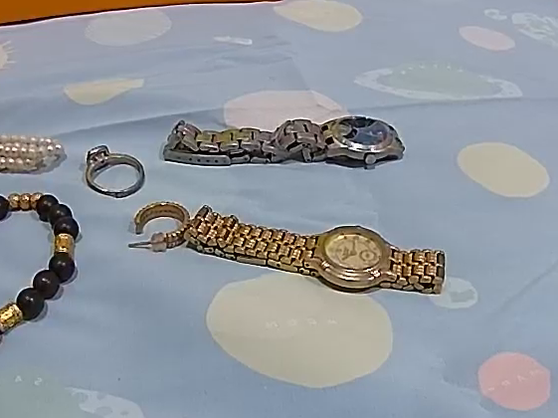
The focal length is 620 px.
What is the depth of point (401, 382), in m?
0.149
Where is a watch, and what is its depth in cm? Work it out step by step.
Pixel: (356, 141)
Opposite edges: (168, 138), (401, 142)
Span in pixels = √((401 − 168)² + (142 − 138)²) = 233 px
Real span ≈ 8.4 cm
Depth = focal length × real span / span in pixels = 620 × 8.4 / 233 = 22.4 cm
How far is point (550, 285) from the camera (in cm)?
17.1
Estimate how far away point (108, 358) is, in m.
0.157
